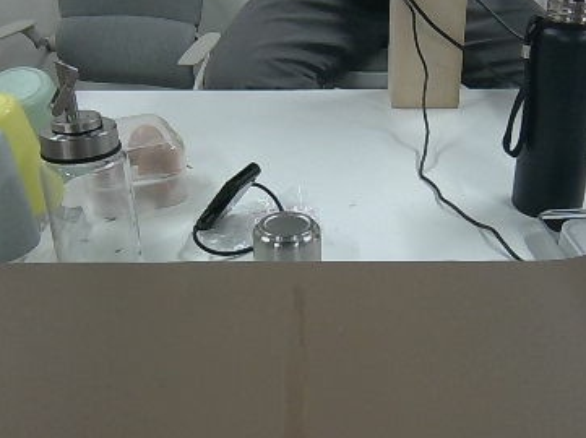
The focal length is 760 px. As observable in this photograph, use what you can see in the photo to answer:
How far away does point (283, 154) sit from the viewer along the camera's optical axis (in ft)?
2.958

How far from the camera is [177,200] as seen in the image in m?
0.790

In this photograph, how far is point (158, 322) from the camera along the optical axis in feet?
1.367

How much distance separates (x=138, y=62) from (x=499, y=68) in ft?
3.742

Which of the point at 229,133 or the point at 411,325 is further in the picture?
the point at 229,133

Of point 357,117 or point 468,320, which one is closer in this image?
point 468,320

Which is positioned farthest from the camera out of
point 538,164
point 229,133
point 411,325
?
point 229,133

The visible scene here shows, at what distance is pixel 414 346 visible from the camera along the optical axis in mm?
388

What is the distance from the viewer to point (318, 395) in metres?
0.357

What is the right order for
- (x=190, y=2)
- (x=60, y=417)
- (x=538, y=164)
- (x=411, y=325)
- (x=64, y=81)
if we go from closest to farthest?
(x=60, y=417) < (x=411, y=325) < (x=64, y=81) < (x=538, y=164) < (x=190, y=2)

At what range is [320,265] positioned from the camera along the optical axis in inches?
18.36

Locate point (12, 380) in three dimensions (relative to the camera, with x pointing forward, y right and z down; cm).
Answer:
(37.6, -13.8, 8.0)

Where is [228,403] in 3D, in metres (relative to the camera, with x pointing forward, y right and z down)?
(0.355, -0.031, 0.087)

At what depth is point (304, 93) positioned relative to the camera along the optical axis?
1109mm

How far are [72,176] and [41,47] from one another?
1817 mm

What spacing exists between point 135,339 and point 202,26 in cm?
196.1

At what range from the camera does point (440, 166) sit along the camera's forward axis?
861mm

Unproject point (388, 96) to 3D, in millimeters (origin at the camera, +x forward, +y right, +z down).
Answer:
(1088, 138, -176)

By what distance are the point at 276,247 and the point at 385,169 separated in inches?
11.10

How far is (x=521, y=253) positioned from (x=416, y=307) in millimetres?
292

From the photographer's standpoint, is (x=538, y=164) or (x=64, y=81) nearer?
(x=64, y=81)

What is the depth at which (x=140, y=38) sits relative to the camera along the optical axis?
206.3cm

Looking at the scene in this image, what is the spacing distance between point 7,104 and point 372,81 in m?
0.817
